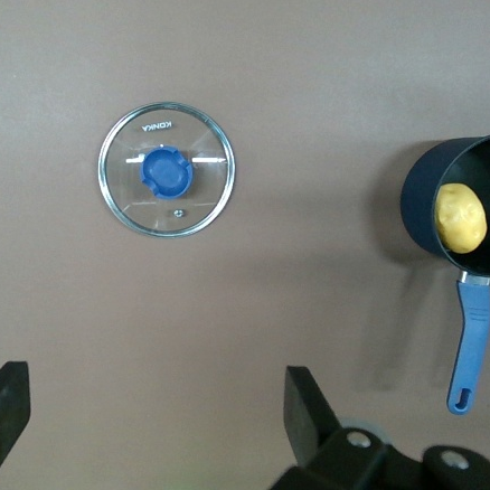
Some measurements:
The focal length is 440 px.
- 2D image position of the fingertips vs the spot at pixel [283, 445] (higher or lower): Higher.
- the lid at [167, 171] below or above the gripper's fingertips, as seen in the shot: Above.
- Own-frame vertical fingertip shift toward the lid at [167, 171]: Up.
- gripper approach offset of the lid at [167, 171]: 13.8 inches.
